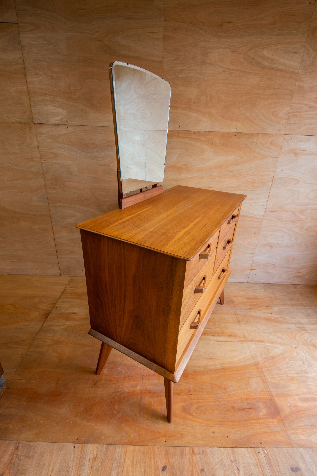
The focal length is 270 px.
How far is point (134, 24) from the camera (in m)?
1.650
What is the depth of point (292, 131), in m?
1.911
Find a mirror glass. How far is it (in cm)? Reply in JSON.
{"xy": [140, 125], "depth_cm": 144.0}
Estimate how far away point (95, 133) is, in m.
1.907
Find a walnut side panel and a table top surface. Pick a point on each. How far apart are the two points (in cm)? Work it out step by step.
Walnut side panel: at (134, 295), depth ≈ 116.2 cm
Table top surface: at (169, 219), depth ≈ 126.0 cm
Gap in the image plane ≈ 36.4 cm
Depth gap = 126.0 - 116.2 = 9.8 cm
Distance = √(gap in the image plane² + depth gap²) = √(36.4² + 9.8²) = 37.7 cm
